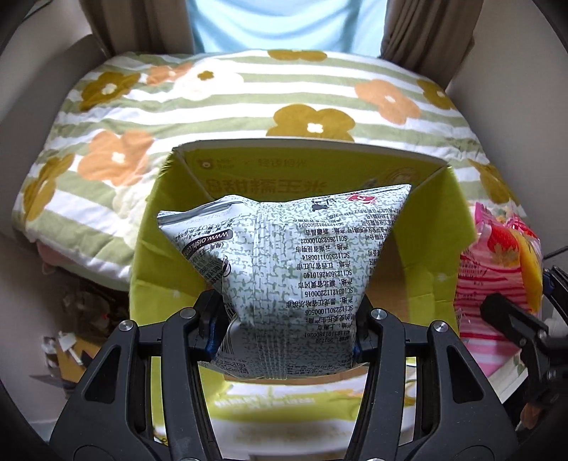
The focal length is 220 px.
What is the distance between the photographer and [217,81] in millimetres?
721

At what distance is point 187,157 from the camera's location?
19.5cm

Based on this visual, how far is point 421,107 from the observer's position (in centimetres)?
75.3

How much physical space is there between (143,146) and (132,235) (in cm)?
30.3

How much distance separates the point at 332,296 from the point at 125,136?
2.625ft

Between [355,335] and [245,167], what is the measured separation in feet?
0.608

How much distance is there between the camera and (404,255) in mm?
277

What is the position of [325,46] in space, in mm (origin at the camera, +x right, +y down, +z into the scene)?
(230, -968, 937)

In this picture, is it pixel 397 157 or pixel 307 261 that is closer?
pixel 307 261

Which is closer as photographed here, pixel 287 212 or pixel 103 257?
pixel 287 212

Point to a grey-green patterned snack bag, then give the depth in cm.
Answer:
(284, 266), 7.7 cm

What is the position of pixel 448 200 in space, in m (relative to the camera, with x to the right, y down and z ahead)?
(0.194, -0.021, 0.205)

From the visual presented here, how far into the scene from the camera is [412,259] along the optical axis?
26.3 centimetres

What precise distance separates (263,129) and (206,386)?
65.2 cm

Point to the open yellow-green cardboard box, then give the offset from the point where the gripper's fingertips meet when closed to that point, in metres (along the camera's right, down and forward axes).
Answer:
(440,227), offset (0.191, -0.024, 0.087)

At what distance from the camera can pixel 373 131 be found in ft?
2.218

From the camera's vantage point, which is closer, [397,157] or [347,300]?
[347,300]

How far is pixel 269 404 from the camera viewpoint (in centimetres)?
16.2

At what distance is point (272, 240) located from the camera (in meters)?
0.083
